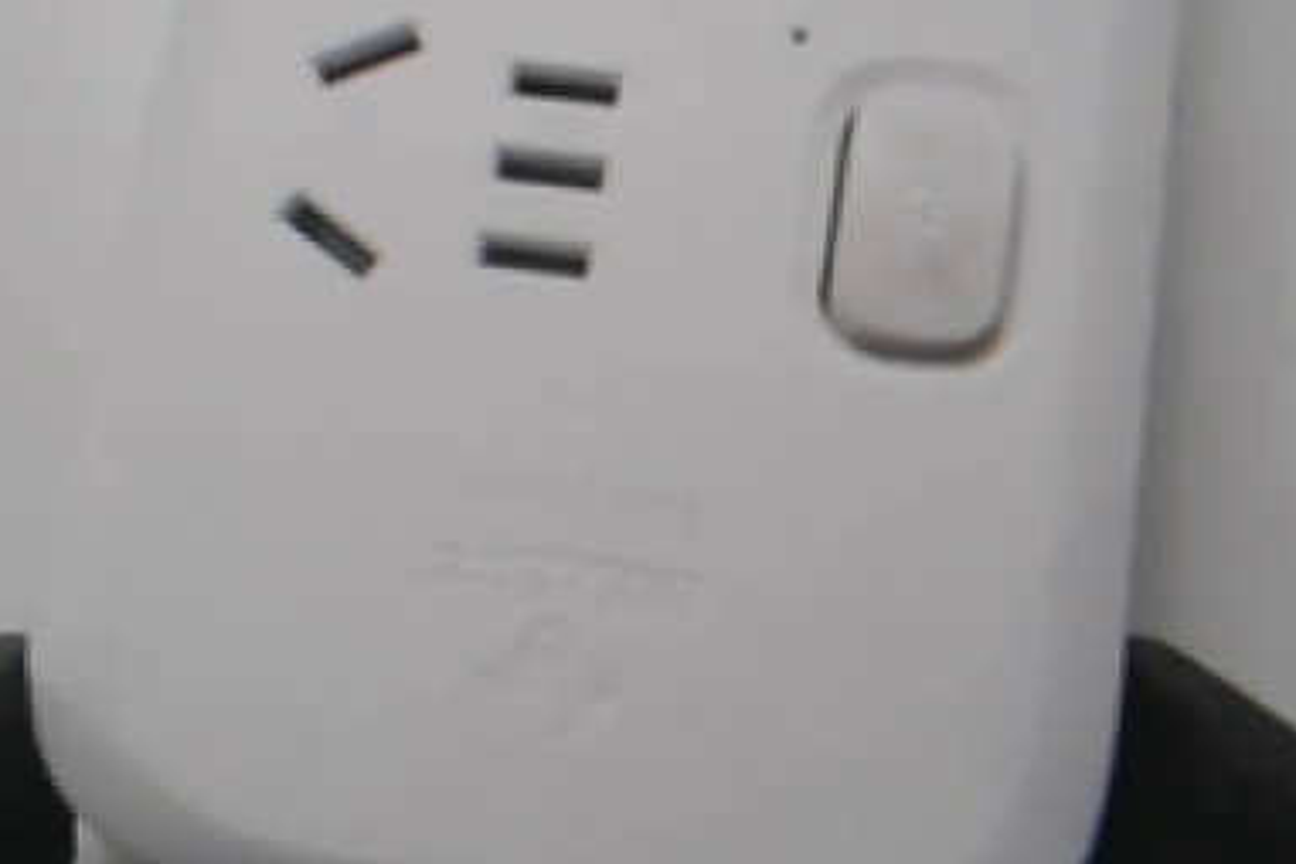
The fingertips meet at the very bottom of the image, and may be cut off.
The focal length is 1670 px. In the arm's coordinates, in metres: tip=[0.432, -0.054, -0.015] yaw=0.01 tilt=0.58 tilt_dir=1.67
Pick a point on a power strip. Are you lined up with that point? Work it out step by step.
Power strip: pixel (600, 491)
Going straight down, the gripper lands at: (585, 830)
Offset right in the picture ≈ 0.001 m
Offset up in the picture ≈ 0.021 m
Picture right, in the arm's axes = (cos(yaw), sin(yaw)) = (cos(0.01), sin(0.01)) = (1.000, 0.010)
Picture up, in the arm's axes = (-sin(yaw), cos(yaw)) = (-0.010, 1.000)
Move = offset right × picture right + offset up × picture up = 0.001 × (1.000, 0.010) + 0.021 × (-0.010, 1.000) = (0.001, 0.021) m
New position = tip + move = (0.432, -0.054) + (0.001, 0.021) = (0.433, -0.033) m
Distance to move = √(0.001² + 0.021²) = 0.021 m
Lined up (within 0.02 m)? 0.021 ≥ 0.02, so no
